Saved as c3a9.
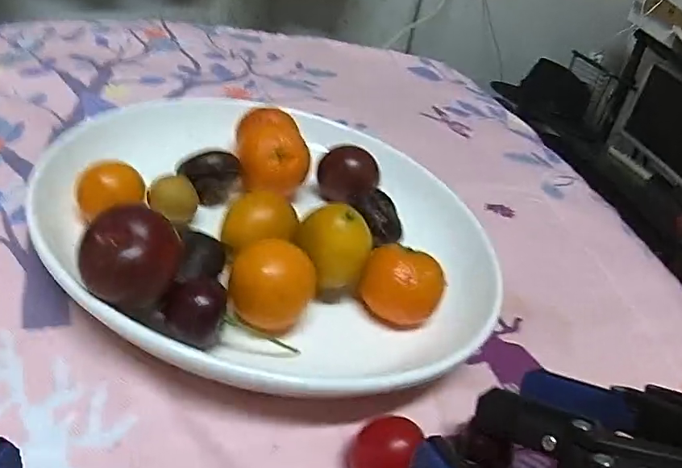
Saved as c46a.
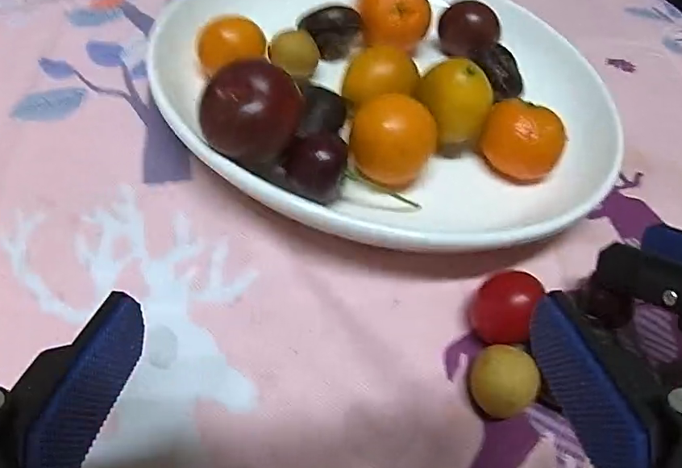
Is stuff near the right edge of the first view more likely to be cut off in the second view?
yes

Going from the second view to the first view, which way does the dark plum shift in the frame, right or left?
left

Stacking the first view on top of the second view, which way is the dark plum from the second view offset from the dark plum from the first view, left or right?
right

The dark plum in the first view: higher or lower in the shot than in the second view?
lower

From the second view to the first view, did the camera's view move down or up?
up

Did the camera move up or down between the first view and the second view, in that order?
down

